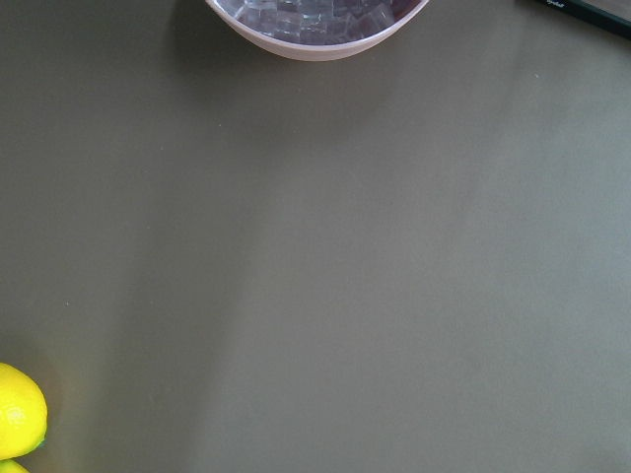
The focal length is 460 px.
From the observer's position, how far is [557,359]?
1.364 ft

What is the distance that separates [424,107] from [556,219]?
0.16 m

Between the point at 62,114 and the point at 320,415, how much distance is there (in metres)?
0.35

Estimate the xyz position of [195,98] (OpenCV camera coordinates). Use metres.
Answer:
(-0.106, -0.121, 0.401)

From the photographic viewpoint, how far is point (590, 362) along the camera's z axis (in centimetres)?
41.7

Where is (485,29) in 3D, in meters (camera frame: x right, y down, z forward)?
(0.153, -0.187, 0.412)

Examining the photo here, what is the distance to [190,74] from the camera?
401 millimetres

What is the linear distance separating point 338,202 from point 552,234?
198mm

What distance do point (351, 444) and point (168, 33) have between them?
15.71 inches

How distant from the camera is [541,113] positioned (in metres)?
0.41

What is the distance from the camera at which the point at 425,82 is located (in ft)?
1.34

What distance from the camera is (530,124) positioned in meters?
0.41

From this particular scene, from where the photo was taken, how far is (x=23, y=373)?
38.2 cm

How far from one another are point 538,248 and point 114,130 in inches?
15.46

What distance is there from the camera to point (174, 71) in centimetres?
40.0

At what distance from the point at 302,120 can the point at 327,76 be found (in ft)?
0.15

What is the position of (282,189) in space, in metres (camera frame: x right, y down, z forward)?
(-0.030, -0.040, 0.405)

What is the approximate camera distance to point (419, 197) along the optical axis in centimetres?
41.0
